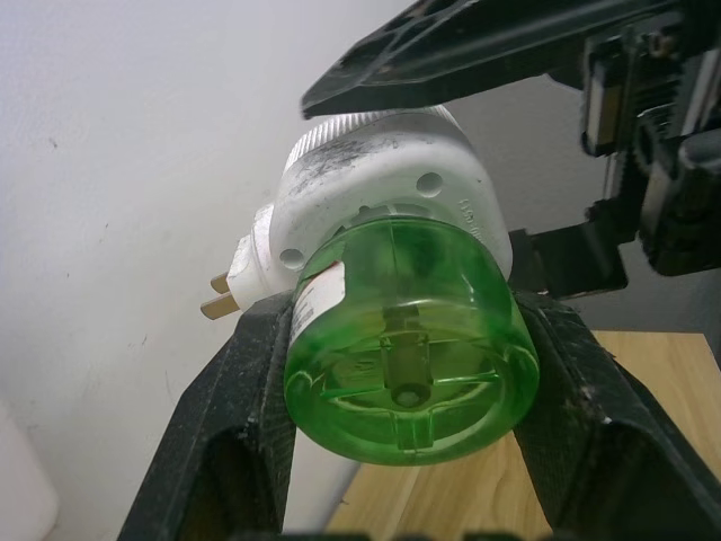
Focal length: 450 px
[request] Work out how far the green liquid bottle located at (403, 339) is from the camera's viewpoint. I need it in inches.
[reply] approx. 2.5 inches
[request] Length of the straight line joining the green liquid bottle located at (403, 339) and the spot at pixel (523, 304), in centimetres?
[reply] approx. 2.7 centimetres
